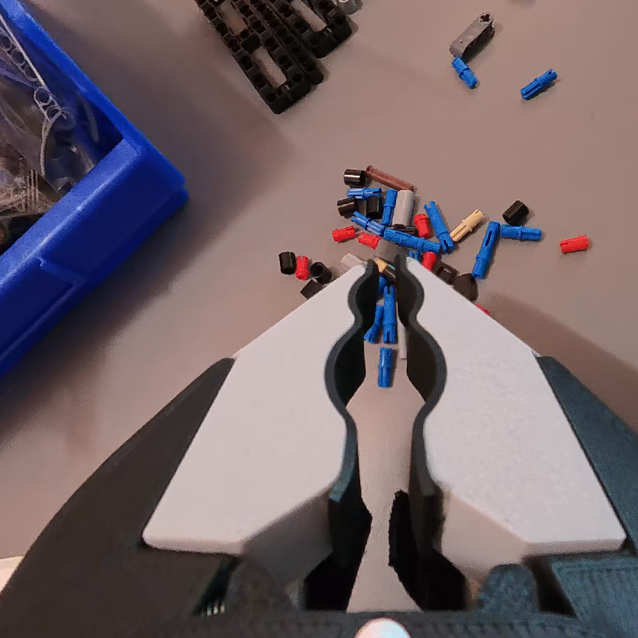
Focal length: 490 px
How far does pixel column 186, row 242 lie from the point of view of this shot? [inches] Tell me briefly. The distance from the camera to pixel column 186, row 242 is 9.9 in.
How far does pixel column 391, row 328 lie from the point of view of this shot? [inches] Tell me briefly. The distance from the camera to pixel column 391, row 328 is 7.6 in.
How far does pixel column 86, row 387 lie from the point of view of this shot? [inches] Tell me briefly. The distance from the camera to pixel column 86, row 387 is 9.9 in.
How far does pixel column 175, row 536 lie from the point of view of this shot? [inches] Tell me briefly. The distance from the camera to pixel column 175, row 536 is 2.7 in.
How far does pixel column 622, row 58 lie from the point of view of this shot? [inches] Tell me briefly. The distance from the camera to pixel column 622, row 58 is 7.5 in.
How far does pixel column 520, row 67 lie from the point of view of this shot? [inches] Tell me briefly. The distance from the camera to pixel column 520, row 67 is 8.1 in.
